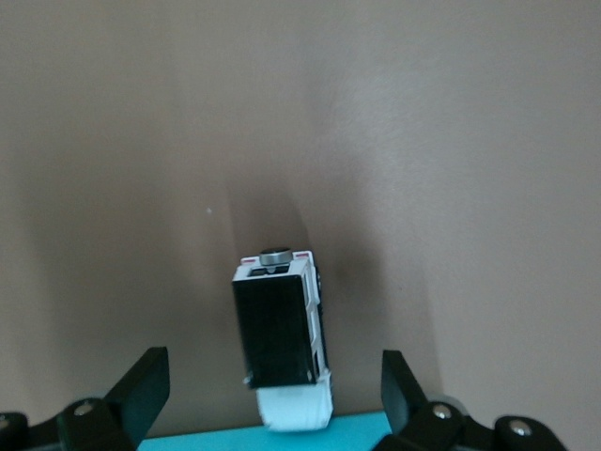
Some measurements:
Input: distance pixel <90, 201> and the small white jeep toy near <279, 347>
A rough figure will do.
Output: 18 cm.
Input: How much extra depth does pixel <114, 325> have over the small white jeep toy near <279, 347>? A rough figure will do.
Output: 7 cm.
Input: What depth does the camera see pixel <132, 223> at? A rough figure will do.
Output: 27 cm.
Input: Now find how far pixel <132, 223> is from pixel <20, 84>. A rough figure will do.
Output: 13 cm.
